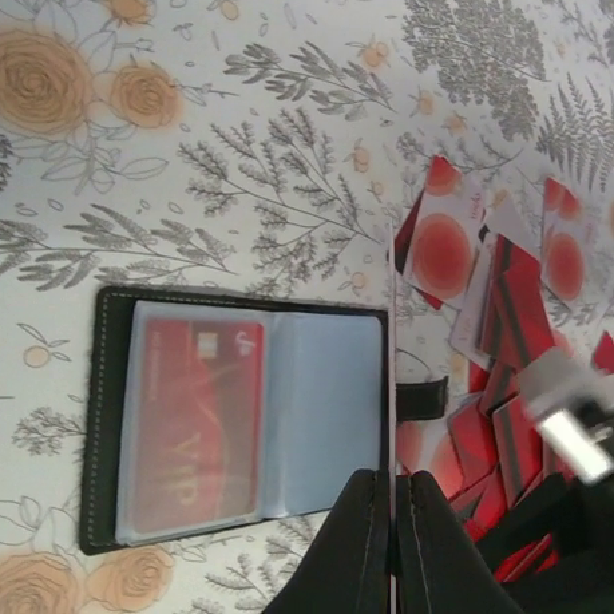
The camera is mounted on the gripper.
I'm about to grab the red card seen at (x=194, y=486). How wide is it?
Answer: 5 cm
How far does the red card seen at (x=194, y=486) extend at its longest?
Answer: 9 cm
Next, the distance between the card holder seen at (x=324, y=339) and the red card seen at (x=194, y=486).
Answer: 9 cm
